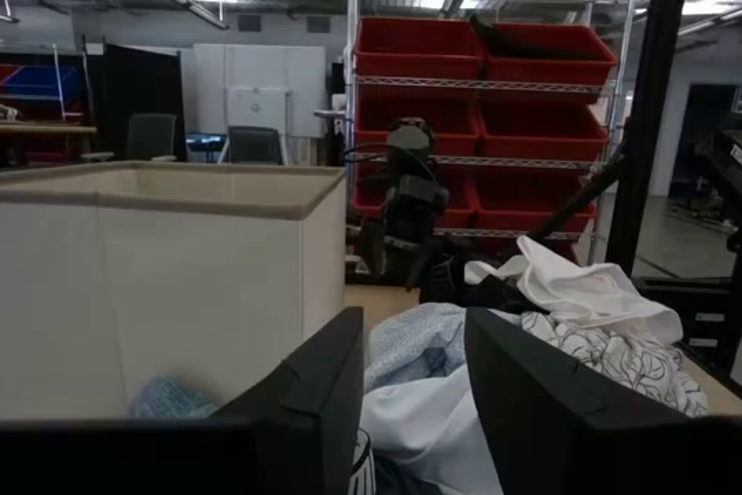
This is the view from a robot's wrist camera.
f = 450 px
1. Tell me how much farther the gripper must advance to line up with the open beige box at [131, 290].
17.8 cm
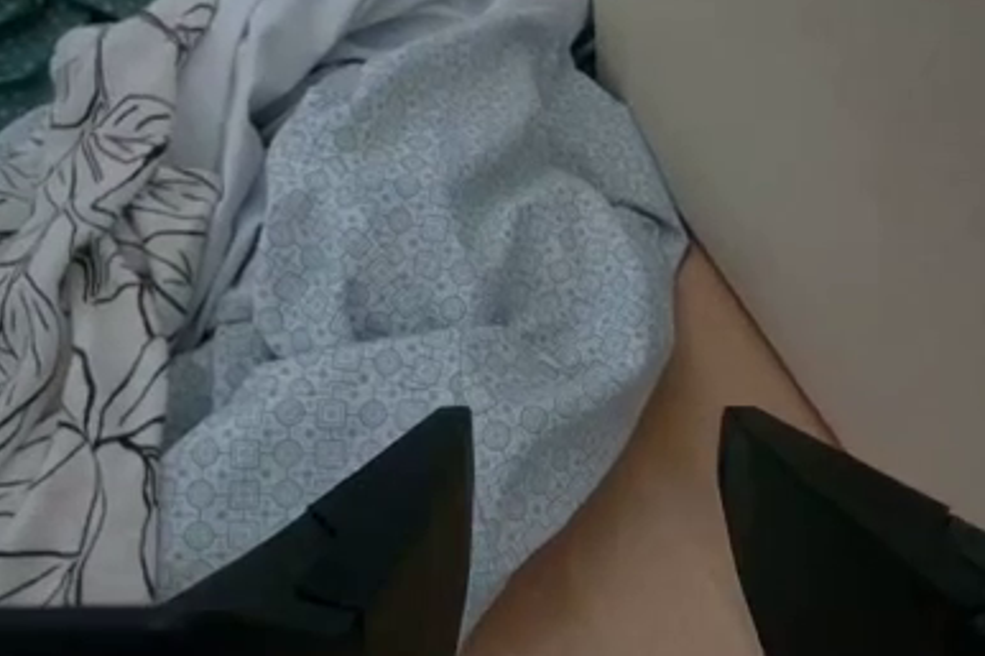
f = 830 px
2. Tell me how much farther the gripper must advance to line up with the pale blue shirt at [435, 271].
13.2 cm
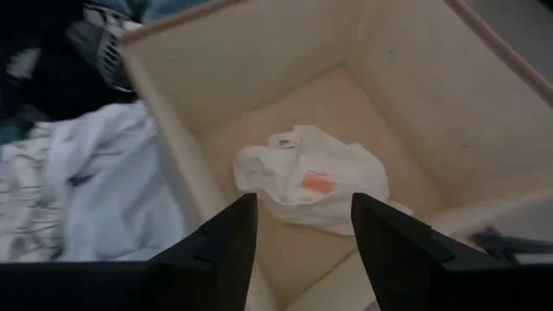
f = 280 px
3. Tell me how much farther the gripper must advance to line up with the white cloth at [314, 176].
23.5 cm
